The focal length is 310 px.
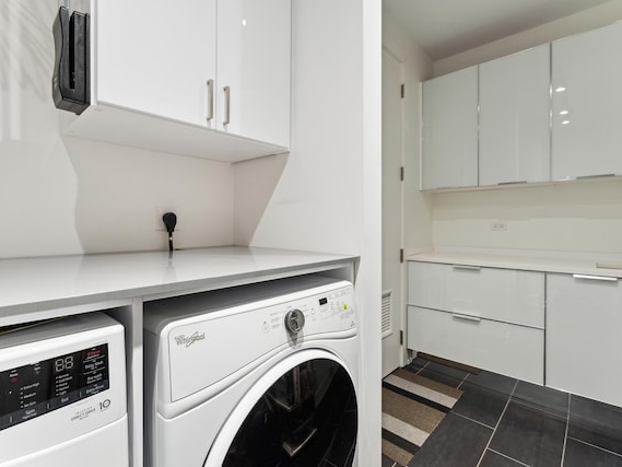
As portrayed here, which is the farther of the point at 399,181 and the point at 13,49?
the point at 399,181

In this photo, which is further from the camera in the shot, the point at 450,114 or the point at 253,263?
the point at 450,114

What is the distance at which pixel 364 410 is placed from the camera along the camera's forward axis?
3.92 ft

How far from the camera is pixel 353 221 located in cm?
117

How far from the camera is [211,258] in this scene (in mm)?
1071

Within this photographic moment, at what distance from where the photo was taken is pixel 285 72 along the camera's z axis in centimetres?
135

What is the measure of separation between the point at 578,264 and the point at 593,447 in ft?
3.38

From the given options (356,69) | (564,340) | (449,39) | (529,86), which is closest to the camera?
(356,69)

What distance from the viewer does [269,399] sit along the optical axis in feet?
2.48

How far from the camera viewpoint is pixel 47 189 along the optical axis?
1106 mm

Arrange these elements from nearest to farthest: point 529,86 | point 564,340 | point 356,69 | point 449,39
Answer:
point 356,69
point 564,340
point 529,86
point 449,39

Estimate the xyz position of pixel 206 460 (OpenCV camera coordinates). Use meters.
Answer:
(-0.21, 0.46, 0.63)

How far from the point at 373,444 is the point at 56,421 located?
3.67 feet

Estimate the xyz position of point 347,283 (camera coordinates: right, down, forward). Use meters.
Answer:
(0.12, 0.17, 1.06)

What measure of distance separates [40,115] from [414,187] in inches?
94.6

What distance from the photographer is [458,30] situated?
244 centimetres

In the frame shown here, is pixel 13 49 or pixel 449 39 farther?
pixel 449 39

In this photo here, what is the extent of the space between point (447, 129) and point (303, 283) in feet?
7.01

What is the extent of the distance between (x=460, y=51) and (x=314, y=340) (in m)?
2.99

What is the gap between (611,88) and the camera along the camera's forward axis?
74.1 inches

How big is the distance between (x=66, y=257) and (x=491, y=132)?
2.68m

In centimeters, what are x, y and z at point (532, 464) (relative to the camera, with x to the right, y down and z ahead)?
(105, 109, 146)

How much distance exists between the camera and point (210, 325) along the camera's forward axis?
667 millimetres
